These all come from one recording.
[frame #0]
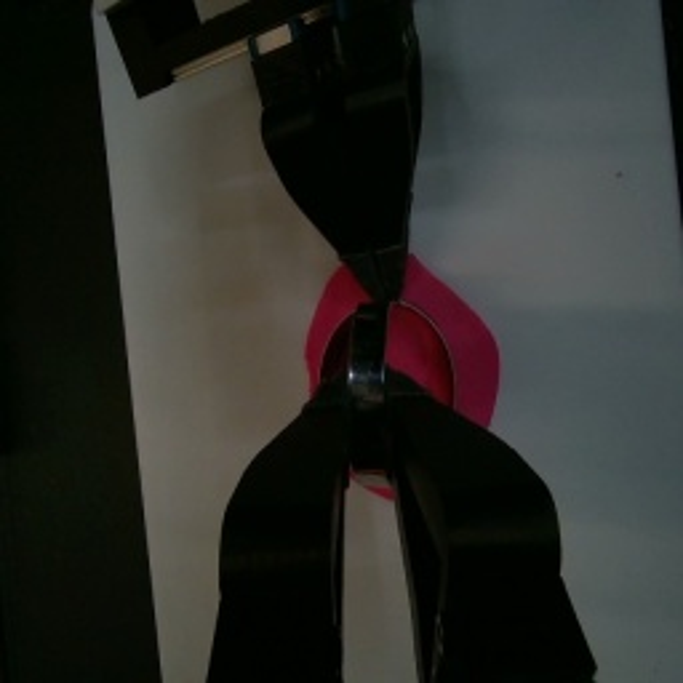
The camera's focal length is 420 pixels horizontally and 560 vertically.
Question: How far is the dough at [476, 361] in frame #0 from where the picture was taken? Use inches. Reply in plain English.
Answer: 6.9 inches or so.

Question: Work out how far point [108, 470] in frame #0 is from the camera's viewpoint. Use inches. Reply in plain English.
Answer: Its depth is about 8.3 inches.

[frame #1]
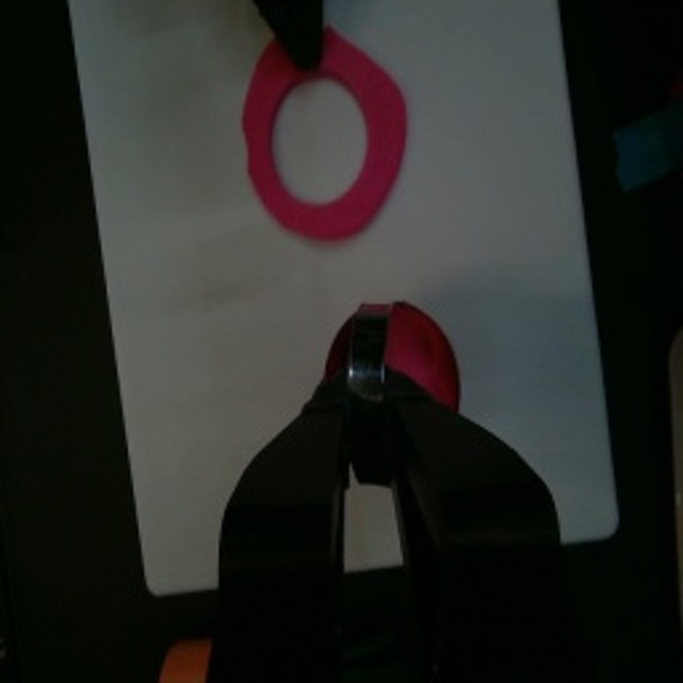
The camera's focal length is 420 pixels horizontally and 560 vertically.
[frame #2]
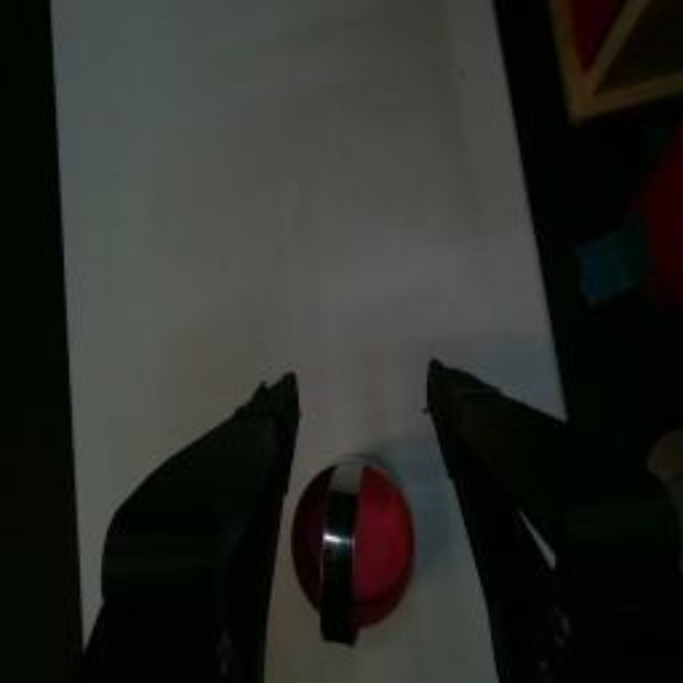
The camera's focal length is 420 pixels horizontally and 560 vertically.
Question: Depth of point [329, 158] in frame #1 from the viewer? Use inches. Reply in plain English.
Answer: Depth: 8.3 inches.

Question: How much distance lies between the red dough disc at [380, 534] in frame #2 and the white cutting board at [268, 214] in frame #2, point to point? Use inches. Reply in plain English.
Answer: It comes to 5.2 inches.

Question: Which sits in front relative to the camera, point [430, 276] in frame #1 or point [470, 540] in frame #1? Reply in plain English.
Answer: Point [470, 540] in frame #1 is the nearer one.

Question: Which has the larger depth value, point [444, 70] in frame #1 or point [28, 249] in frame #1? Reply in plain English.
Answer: Point [28, 249] in frame #1 lies farther out.

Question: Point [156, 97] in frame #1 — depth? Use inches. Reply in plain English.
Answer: Around 8.9 inches.

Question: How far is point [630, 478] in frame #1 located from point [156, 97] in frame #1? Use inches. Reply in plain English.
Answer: Roughly 11.1 inches in a straight line.

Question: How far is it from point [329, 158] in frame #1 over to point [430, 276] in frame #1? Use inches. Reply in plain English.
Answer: roughly 2.7 inches

